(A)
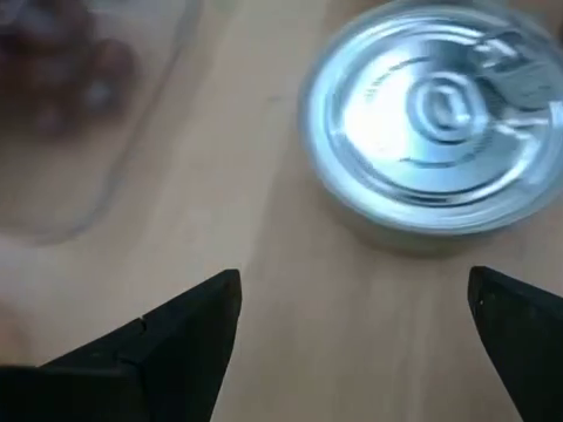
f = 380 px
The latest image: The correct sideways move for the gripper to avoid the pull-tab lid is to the left.
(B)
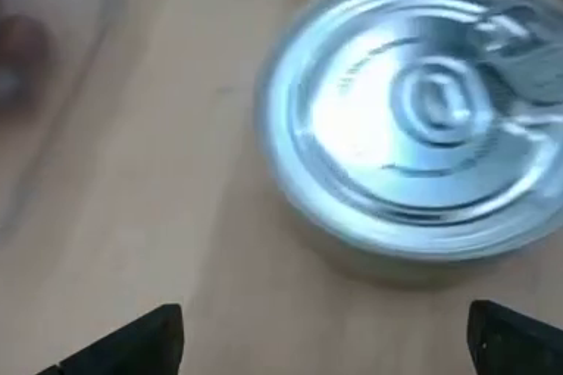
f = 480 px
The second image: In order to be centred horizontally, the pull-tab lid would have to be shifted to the left.
